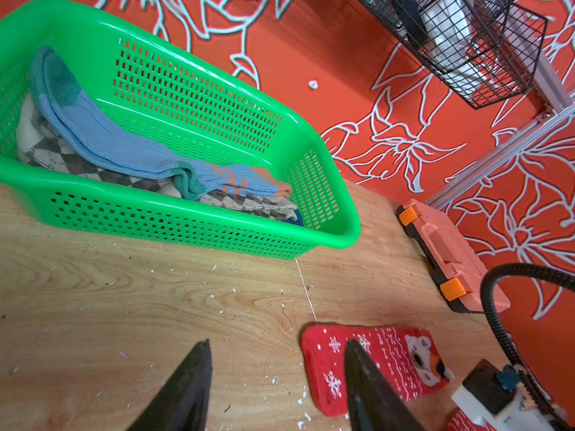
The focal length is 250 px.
Measured from the fingertips, the green basket near (210,116) is 14 inches away.
Measured from the fingertips, the red snowflake sock near (403,353) is 13 inches away.
